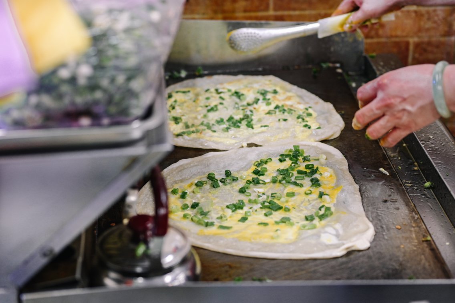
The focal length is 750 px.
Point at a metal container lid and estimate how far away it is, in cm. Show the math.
Position in the image: (141, 248)
Edge pixels: (97, 247), (190, 247)
Apparent size = 190 - 97 = 93 px
Physical size ~ 10.0 cm
Depth = focal length * physical size / apparent size = 750 * 10.0 / 93 = 80.6 cm
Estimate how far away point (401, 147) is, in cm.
116.3
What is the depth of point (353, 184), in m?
1.052
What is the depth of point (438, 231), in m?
0.972
